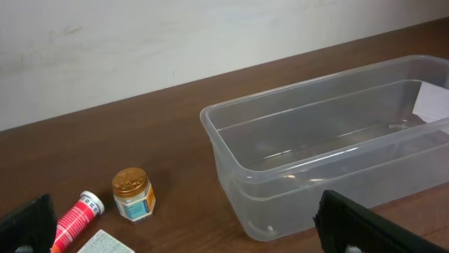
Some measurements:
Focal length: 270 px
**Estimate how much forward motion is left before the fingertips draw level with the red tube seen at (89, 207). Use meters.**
approx. 0.157 meters

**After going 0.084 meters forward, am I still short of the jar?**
yes

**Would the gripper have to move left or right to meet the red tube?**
left

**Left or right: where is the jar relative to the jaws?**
left

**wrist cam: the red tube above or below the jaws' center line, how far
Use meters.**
down 0.162 meters

